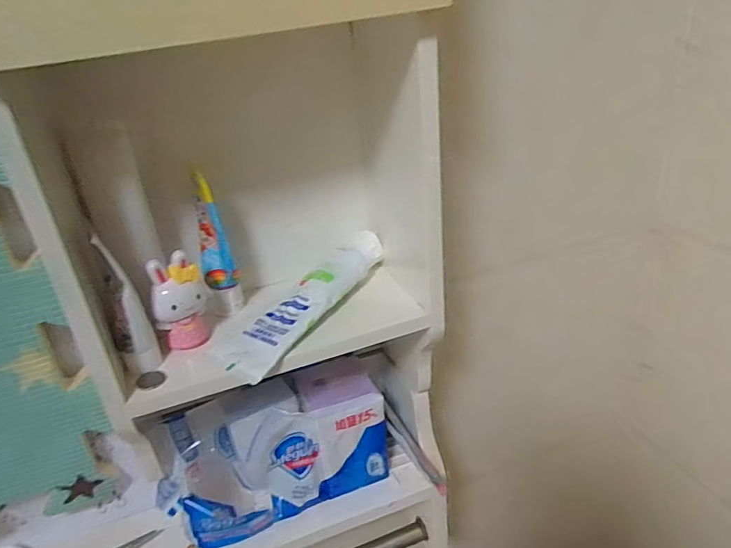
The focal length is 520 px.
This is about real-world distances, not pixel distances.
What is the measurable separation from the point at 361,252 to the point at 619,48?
0.315 meters

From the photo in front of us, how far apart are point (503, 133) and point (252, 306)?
0.916ft

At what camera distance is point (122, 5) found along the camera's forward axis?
8.77 inches

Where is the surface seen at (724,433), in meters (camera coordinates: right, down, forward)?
(0.410, 0.183, 0.614)

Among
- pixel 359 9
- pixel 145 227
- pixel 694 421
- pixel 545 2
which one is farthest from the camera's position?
pixel 694 421

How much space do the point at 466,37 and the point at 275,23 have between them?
22.1cm

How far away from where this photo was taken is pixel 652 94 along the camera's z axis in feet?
1.740

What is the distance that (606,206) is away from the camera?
579 mm

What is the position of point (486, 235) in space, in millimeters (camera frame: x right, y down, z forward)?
(122, -39, 533)

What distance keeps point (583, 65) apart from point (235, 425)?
1.481 ft

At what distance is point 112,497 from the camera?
0.466m

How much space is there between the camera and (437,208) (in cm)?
35.1

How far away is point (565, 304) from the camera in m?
0.619

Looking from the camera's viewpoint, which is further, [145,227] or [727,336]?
[727,336]

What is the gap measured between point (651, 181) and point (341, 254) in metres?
0.375

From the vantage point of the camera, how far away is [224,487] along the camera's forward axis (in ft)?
1.644

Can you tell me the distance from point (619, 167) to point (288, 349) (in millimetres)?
414

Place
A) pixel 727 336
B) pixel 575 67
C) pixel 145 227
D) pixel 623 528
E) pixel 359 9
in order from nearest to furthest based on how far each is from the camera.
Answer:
pixel 359 9 → pixel 145 227 → pixel 575 67 → pixel 727 336 → pixel 623 528

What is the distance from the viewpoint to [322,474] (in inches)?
18.03

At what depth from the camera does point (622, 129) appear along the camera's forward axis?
54.1cm

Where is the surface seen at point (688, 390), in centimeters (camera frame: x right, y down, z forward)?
(38.7, 14.0, 64.1)

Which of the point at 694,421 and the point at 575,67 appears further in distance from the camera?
the point at 694,421

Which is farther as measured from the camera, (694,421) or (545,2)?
(694,421)
